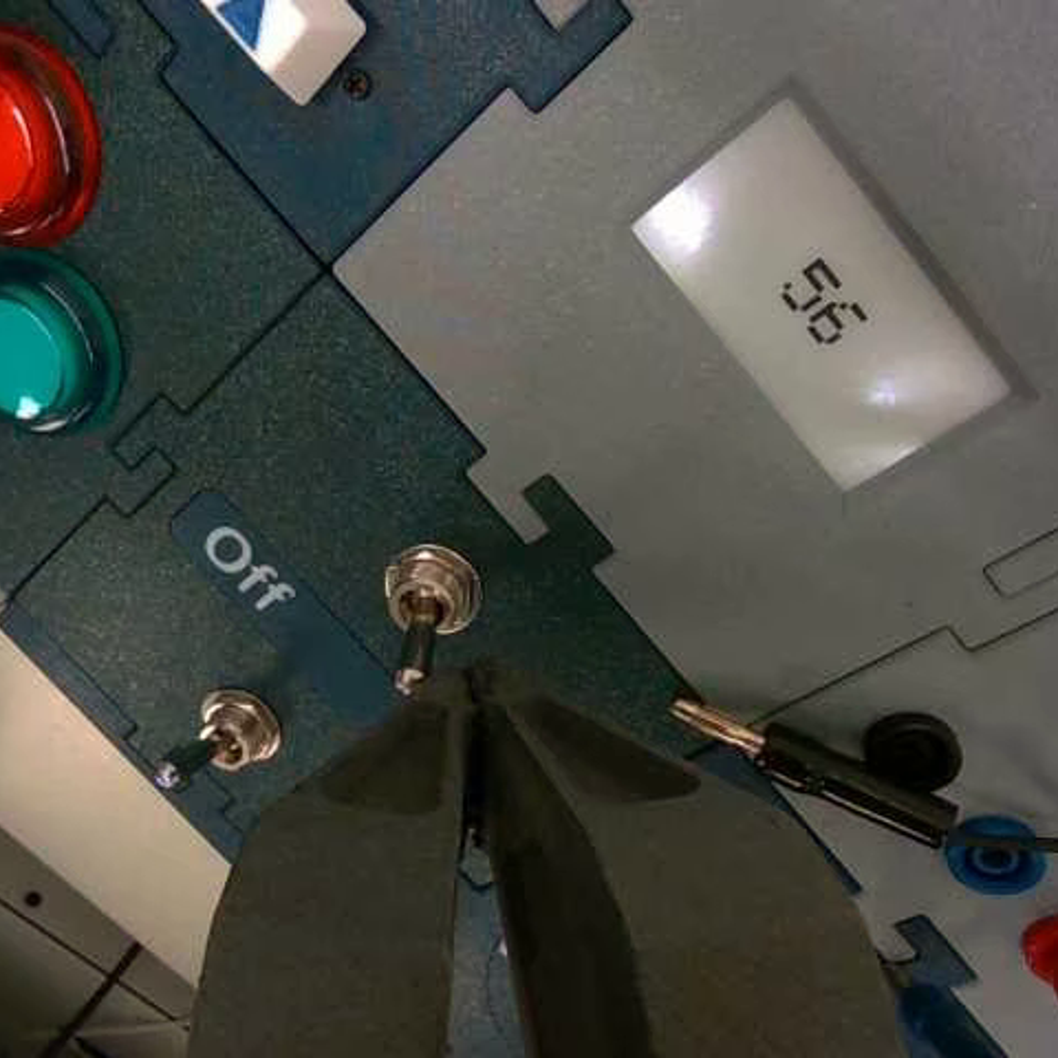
Question: I want to know how far the grey label plate @ x=821, y=294 is from the camera. Report lengths in cm.
Answer: Around 13.3 cm

Question: Length of the grey label plate @ x=821, y=294? Report lengths in cm.
Answer: Around 5.2 cm

